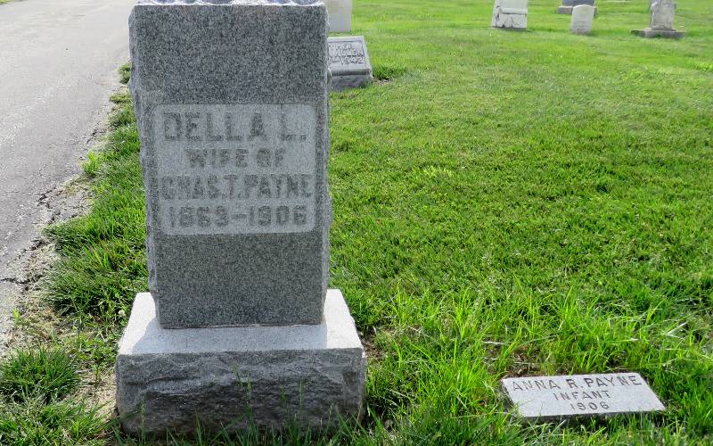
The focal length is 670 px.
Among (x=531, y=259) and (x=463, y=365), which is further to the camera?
(x=531, y=259)

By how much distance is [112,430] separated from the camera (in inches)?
91.8

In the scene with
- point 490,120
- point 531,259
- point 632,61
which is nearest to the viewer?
point 531,259

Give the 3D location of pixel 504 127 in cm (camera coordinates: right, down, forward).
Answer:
(136, -88, 612)

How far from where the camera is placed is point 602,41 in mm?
13141

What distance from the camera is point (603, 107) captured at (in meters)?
6.83

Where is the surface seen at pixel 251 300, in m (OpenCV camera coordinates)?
(-0.38, 0.28, 2.43)

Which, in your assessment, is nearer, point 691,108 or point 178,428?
point 178,428

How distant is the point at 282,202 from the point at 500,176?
2788mm

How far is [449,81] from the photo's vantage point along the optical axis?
330 inches

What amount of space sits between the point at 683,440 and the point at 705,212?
2366 mm

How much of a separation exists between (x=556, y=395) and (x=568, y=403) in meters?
0.05

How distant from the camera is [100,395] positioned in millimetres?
2508

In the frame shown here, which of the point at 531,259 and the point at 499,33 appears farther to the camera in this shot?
the point at 499,33

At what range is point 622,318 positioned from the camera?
2844mm

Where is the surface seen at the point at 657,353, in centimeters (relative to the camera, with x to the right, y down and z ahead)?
(120, 52, 267)

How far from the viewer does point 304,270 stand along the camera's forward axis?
2422 mm

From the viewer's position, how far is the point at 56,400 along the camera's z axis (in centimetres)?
241

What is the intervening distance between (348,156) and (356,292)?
232cm

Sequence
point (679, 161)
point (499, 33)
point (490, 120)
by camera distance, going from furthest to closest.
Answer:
point (499, 33) → point (490, 120) → point (679, 161)

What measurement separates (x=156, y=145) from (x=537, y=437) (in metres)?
1.59

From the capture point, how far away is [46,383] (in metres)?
2.48

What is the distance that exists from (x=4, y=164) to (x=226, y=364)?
4030 millimetres
